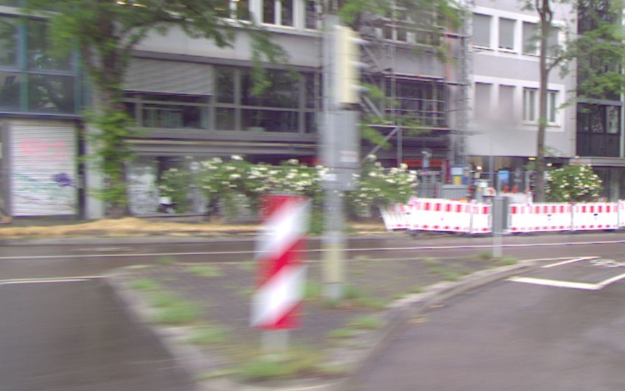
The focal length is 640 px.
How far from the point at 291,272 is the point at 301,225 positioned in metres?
0.38

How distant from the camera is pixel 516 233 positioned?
21517mm

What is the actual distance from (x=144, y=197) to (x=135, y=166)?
1.10 metres

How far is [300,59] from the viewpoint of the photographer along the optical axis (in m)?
25.5

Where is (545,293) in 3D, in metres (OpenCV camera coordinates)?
(3.39, 1.36, 8.97)

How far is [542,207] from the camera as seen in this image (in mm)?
21992

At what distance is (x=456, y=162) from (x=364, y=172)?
4691 mm

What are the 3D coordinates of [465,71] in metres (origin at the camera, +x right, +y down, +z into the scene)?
(7.10, -5.50, 28.76)

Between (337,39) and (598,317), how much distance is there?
4.45m

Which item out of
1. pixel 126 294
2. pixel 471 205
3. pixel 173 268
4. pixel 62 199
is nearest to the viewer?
pixel 126 294

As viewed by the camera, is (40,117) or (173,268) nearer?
(173,268)

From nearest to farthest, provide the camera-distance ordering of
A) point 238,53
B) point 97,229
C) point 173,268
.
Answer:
point 173,268
point 97,229
point 238,53

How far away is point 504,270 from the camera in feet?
35.3

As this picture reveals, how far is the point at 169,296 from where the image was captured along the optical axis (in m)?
7.21

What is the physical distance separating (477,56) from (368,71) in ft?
21.9

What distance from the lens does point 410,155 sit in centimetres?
2802

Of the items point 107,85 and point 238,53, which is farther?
point 238,53

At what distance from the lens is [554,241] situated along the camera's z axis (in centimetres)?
2222

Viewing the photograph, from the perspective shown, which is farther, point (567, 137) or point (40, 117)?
point (567, 137)

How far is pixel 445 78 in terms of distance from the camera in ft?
89.8

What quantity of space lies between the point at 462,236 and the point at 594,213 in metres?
6.18

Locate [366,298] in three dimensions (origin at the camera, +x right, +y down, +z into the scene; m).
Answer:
(0.63, 1.13, 7.26)

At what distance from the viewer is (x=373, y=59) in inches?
965
